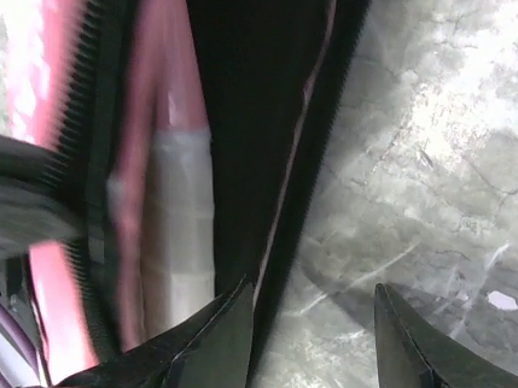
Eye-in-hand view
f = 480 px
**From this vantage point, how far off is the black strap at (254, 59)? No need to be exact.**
The black strap at (254, 59) appears at a camera distance of 13 centimetres.

